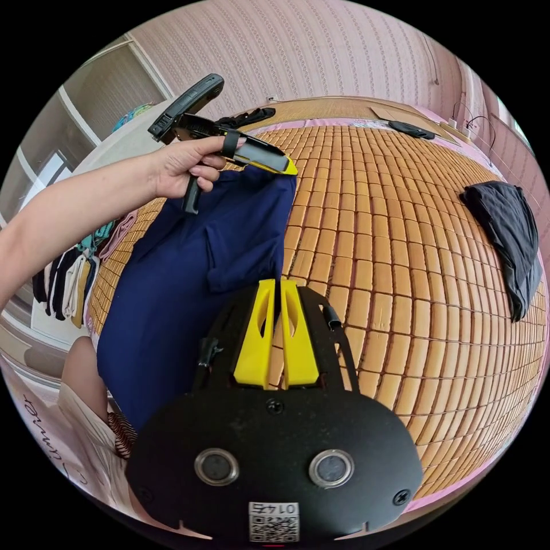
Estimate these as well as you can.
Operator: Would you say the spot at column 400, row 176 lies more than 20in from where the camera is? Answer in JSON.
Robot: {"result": false}
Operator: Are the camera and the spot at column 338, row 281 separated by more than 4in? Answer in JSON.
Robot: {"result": true}
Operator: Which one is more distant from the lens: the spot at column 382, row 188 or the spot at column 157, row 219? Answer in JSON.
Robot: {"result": "spot at column 157, row 219"}
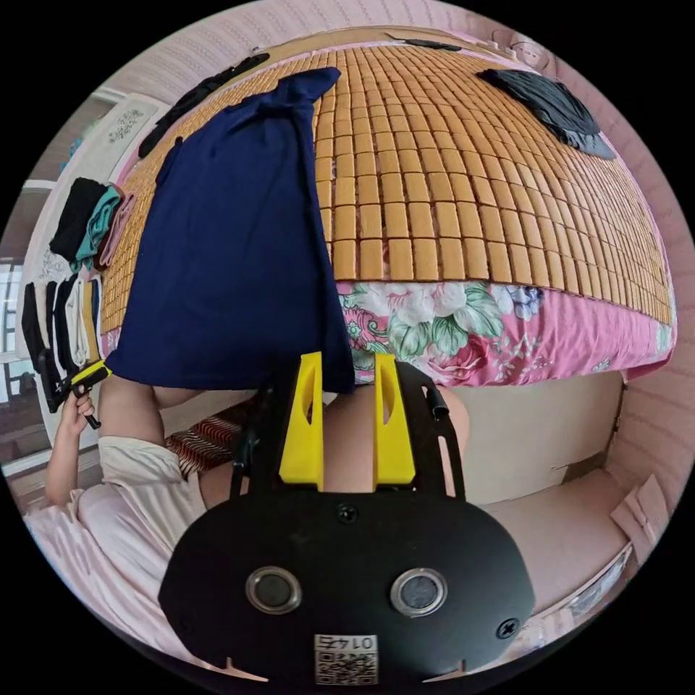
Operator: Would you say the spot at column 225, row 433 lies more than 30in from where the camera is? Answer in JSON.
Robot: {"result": false}
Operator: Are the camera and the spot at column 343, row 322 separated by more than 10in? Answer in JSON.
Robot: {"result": false}
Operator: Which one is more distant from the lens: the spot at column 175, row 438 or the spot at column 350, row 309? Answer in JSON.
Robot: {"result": "spot at column 175, row 438"}
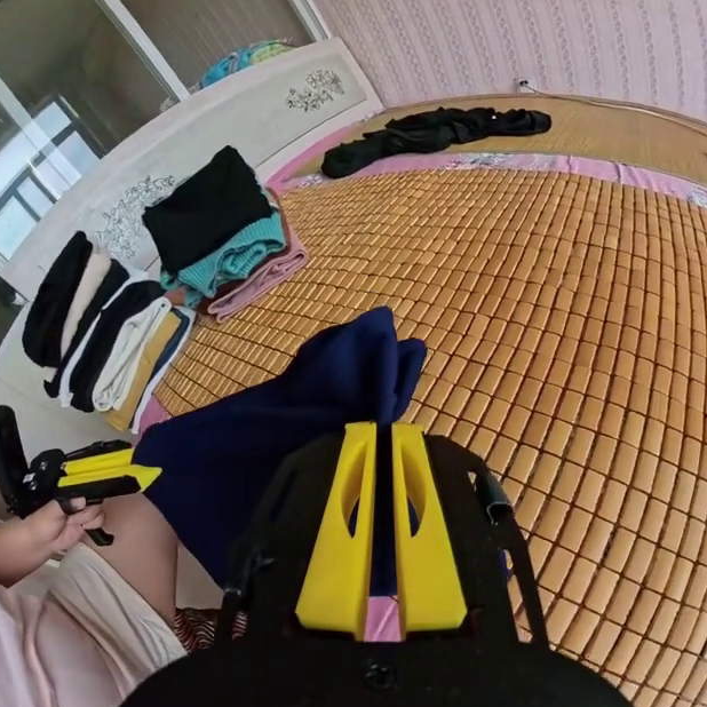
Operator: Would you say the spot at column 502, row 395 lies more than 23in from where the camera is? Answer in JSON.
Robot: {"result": false}
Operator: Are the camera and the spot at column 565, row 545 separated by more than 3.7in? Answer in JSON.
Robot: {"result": true}
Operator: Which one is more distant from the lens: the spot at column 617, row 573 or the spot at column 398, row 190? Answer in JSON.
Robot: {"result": "spot at column 398, row 190"}
